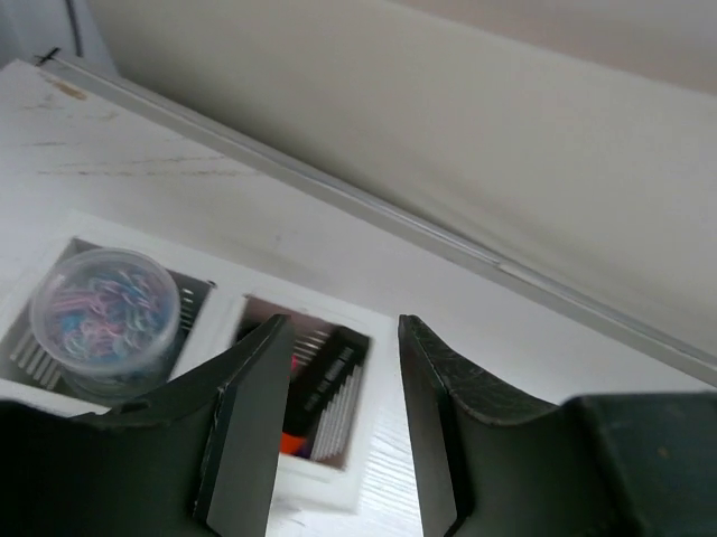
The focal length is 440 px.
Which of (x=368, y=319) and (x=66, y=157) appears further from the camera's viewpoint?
(x=66, y=157)

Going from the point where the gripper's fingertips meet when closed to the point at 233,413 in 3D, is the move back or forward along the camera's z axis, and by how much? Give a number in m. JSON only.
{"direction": "back", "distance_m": 0.068}

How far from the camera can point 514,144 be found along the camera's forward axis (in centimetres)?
38.1

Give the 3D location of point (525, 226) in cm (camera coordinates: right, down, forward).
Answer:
(17.3, -5.1, 46.0)

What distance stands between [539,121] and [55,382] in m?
0.367

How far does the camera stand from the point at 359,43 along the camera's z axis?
1.169ft

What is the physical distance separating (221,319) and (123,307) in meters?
0.046

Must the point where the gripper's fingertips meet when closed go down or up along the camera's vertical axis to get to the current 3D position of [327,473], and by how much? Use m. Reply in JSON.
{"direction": "down", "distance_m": 0.080}

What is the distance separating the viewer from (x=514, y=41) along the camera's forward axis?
311 millimetres

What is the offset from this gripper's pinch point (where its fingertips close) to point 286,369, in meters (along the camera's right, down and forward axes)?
(-0.018, 0.014, -0.011)

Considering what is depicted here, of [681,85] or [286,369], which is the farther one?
[681,85]

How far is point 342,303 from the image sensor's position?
25.5 cm

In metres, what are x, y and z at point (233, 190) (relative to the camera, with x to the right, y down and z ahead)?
(-0.123, -0.081, 0.419)

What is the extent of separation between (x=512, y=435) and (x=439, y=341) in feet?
0.227

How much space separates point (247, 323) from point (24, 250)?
22.0cm

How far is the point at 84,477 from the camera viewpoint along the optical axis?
0.044 m

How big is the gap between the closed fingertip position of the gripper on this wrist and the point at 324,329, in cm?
10.4

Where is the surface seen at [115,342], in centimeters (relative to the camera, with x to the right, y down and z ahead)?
(-11.3, 3.1, 20.0)

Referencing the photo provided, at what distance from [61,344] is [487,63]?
32.8cm

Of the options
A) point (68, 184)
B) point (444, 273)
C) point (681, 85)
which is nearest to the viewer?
point (681, 85)

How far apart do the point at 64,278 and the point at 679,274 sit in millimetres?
522

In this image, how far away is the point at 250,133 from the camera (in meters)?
0.494

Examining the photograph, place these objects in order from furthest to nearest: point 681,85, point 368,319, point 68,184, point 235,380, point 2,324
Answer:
point 68,184 > point 681,85 > point 368,319 > point 2,324 > point 235,380

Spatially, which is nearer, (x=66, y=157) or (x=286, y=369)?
(x=286, y=369)

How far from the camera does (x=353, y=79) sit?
38.7 cm

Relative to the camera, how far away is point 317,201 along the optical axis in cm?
44.4

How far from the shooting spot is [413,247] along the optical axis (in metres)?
0.457
